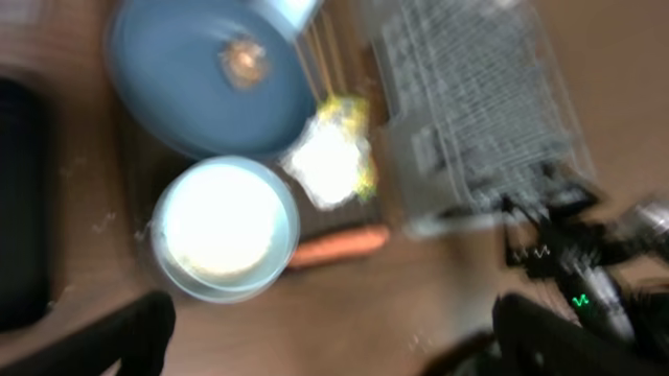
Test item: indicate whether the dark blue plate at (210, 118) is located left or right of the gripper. From what I can see, left.
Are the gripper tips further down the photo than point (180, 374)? No.
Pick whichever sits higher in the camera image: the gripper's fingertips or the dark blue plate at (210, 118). The dark blue plate at (210, 118) is higher in the camera image.
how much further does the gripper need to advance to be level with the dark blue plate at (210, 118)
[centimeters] 28.5 cm in the pointing direction.
